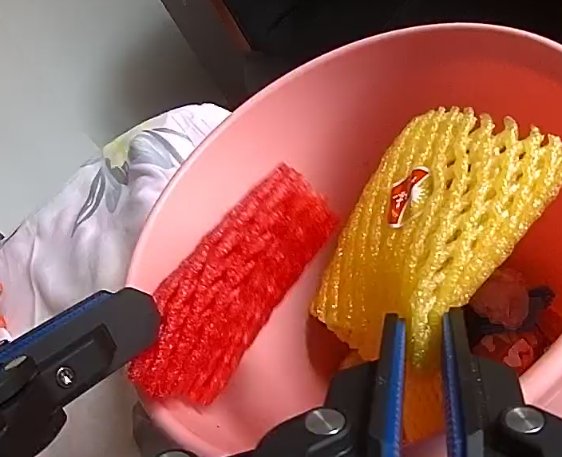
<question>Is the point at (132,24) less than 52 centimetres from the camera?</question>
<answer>no</answer>
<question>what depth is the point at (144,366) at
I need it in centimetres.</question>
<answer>16.2 centimetres</answer>
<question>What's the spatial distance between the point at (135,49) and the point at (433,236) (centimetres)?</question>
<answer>121.5 centimetres</answer>
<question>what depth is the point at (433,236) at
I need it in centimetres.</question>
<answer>12.2 centimetres</answer>
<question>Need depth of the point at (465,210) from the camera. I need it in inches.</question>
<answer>4.8 inches</answer>
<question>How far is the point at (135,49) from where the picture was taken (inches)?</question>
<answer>46.0 inches</answer>
